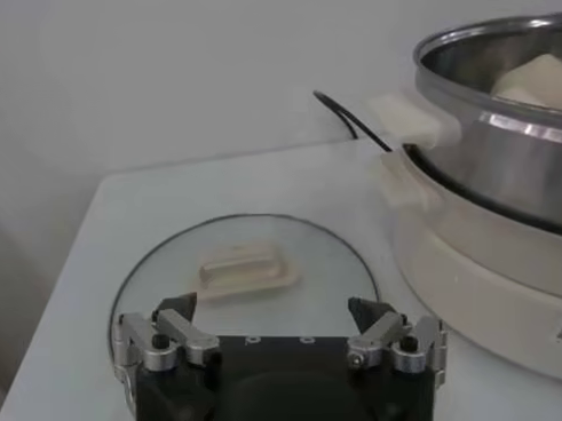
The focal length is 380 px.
**Compute the depth of pixel (206, 136) in camera coordinates. Reply in plain English.**
Roughly 60.9 centimetres.

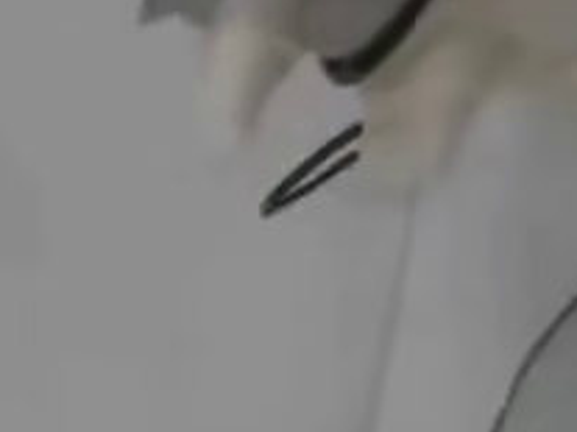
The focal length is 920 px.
**Compute the depth of pixel (472, 346) in camera coordinates. Reply in plain English.**
Roughly 49.2 centimetres.

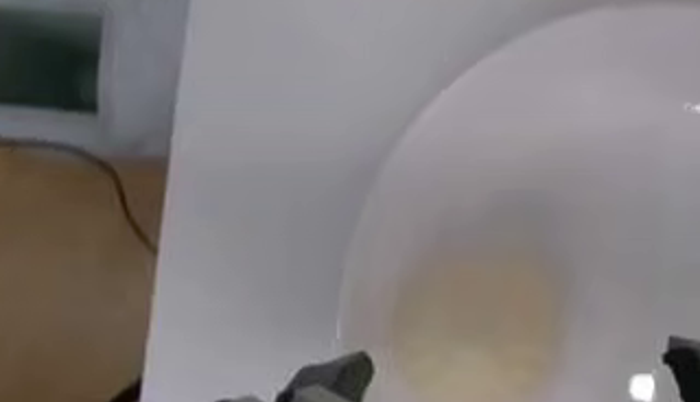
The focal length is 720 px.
**Compute the depth of pixel (412, 162) in camera coordinates. Reply in plain English.**
Roughly 34.7 centimetres.

